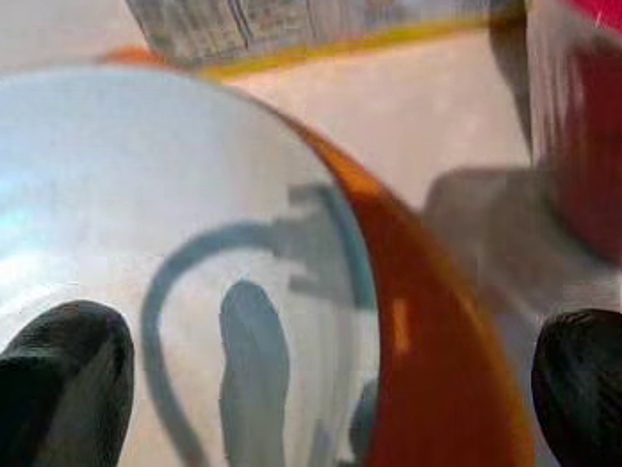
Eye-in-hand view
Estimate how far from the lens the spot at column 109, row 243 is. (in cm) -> 18.0 cm
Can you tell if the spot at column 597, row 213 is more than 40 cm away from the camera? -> no
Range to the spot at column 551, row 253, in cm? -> 19.8 cm
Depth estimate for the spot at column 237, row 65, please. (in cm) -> 26.6 cm
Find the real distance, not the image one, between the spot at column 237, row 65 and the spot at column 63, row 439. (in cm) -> 21.0 cm
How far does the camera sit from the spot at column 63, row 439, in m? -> 0.072 m
